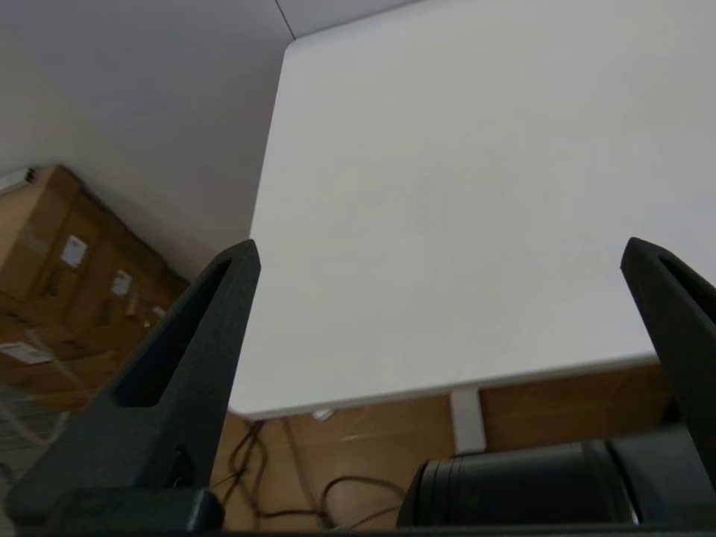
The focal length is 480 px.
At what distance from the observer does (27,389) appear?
1292mm

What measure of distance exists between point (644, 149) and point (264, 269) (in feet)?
1.276

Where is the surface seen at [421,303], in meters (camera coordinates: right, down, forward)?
(0.056, 0.030, 0.417)

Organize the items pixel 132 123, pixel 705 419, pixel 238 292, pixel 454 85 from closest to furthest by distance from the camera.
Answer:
pixel 705 419 → pixel 238 292 → pixel 454 85 → pixel 132 123

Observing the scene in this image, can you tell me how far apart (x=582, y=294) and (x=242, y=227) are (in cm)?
94.2

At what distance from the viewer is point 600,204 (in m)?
0.408

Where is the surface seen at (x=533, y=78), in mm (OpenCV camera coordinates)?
(200, -217, 531)

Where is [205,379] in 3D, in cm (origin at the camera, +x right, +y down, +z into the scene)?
(-2.7, 2.0, 9.1)

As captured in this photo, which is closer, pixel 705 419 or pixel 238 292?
pixel 705 419

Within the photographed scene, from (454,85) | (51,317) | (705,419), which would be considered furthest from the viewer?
(51,317)

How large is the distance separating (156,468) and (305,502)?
1133mm

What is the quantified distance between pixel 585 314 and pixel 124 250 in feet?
3.738

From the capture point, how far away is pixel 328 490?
1.080 m

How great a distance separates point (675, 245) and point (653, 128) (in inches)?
5.47

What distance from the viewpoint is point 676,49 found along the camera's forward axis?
1.575 feet

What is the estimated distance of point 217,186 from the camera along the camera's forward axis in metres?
1.070

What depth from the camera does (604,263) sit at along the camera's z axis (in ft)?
1.234

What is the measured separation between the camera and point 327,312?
448 millimetres

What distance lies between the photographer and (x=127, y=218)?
3.938 ft

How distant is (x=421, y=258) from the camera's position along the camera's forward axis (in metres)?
0.445

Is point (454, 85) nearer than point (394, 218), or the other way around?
point (394, 218)

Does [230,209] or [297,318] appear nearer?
[297,318]

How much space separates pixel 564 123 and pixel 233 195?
0.779m
